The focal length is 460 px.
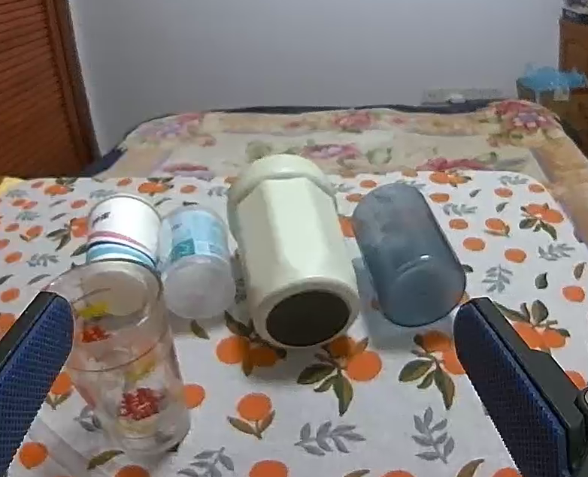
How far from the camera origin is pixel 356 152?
1.232m

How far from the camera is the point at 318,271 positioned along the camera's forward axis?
0.277 m

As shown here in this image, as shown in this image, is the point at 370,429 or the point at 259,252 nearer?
the point at 370,429

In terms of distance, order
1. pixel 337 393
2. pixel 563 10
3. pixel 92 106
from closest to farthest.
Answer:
pixel 337 393, pixel 563 10, pixel 92 106

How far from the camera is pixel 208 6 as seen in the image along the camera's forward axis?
6.676ft

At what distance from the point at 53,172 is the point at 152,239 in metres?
1.084

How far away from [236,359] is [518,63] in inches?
91.82

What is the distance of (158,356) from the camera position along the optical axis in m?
0.213

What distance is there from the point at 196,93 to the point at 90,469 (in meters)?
2.287

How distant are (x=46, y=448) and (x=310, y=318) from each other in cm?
19.0

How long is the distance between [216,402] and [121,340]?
10.4 centimetres

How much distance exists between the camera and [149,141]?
134.5 centimetres

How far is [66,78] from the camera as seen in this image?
126.6 centimetres

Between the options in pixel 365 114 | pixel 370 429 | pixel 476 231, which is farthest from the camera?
pixel 365 114

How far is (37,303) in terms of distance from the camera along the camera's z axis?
97mm

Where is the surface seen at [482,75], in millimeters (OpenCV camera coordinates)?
(979, -798, 2123)

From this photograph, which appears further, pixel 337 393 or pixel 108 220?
pixel 108 220

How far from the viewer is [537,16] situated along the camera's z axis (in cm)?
191.5

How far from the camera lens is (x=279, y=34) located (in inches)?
82.64

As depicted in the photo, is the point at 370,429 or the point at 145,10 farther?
the point at 145,10

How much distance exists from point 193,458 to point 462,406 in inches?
6.31

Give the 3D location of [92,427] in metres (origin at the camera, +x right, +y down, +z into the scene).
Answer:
(-0.123, 0.125, 0.257)

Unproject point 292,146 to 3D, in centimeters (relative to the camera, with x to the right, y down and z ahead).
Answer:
(-0.5, -26.3, 130.2)
